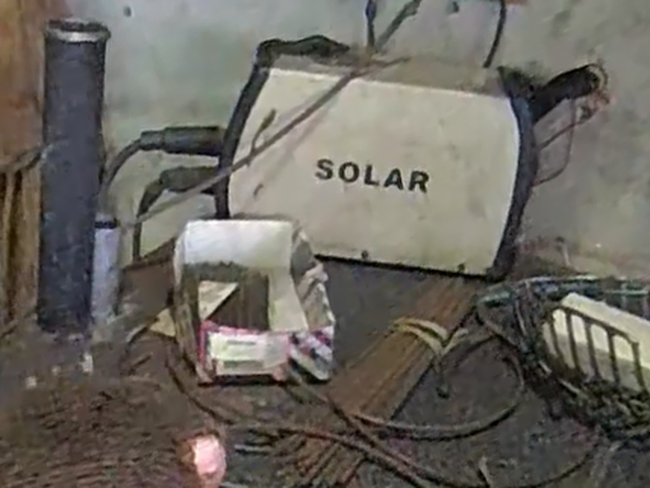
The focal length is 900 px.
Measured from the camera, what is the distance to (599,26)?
105.2cm

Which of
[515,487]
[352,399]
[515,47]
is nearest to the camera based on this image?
[515,487]

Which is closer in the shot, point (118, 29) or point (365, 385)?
point (365, 385)

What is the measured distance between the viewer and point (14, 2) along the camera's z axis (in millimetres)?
1216

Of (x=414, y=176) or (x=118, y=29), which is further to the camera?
(x=118, y=29)

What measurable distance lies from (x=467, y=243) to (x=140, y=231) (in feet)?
1.280

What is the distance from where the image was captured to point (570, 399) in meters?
0.850

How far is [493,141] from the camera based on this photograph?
97.4cm

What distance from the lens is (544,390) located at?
2.834ft

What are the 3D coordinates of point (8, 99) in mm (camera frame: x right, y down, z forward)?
(-437, -200, 1247)

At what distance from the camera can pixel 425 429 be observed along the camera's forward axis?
31.25 inches

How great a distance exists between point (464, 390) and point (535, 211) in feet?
1.326

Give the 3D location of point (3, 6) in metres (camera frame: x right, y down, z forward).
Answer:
(-0.432, -0.319, 1.216)

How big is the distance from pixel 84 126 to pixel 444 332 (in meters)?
0.407

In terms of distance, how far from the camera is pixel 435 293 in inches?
39.00

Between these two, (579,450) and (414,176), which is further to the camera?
(414,176)

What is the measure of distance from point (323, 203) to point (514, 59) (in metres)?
0.303

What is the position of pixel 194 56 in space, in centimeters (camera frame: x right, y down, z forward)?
(-19.7, -28.3, 136.9)

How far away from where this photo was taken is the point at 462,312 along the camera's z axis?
96.4cm

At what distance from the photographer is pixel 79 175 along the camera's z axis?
2.698 ft

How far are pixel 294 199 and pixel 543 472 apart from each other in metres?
0.417

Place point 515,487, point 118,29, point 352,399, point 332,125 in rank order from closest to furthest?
1. point 515,487
2. point 352,399
3. point 332,125
4. point 118,29

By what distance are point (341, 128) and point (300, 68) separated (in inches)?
3.06
